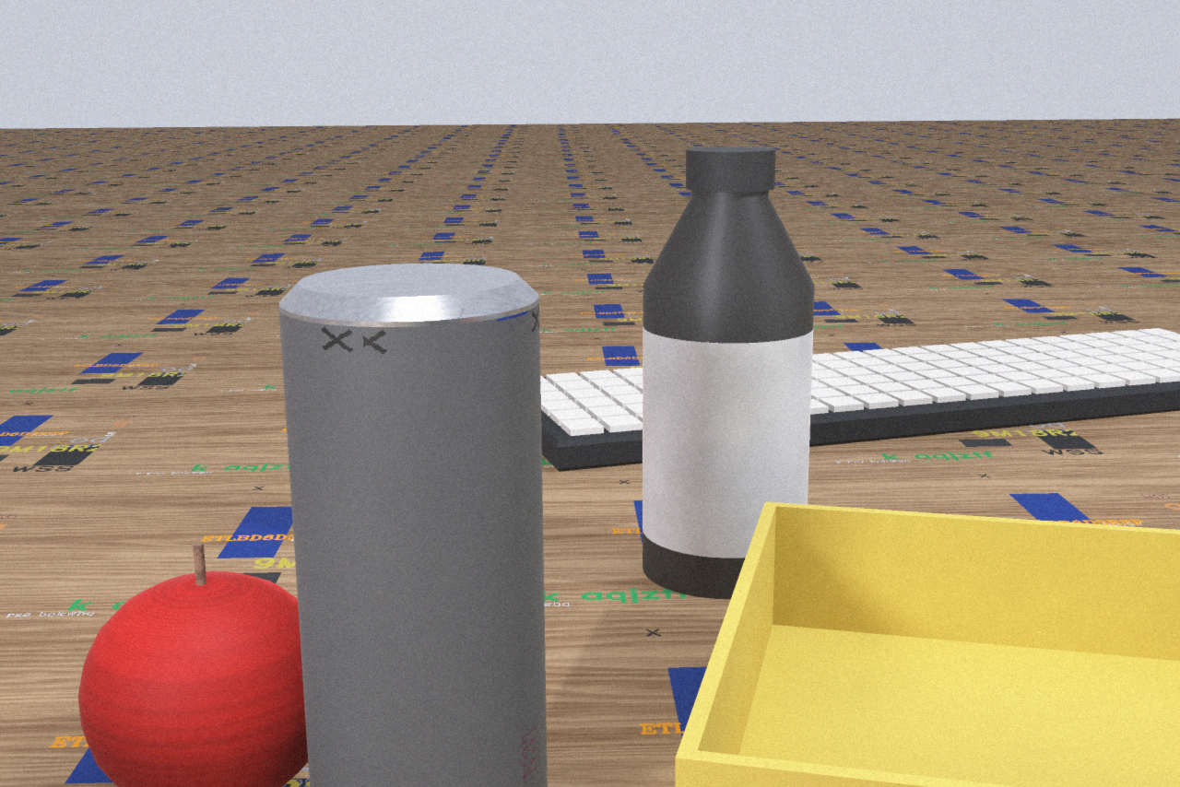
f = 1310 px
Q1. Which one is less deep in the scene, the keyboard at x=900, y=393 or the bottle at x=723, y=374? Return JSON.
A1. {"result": "bottle"}

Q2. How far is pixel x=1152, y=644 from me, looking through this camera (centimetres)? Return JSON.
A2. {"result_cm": 39.2}

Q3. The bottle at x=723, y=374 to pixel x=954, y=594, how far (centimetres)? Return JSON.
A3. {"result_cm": 10.0}

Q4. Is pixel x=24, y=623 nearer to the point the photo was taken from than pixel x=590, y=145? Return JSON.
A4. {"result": true}

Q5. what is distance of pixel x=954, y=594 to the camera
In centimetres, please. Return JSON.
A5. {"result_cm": 40.3}

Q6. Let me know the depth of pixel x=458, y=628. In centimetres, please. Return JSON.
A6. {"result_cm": 26.2}

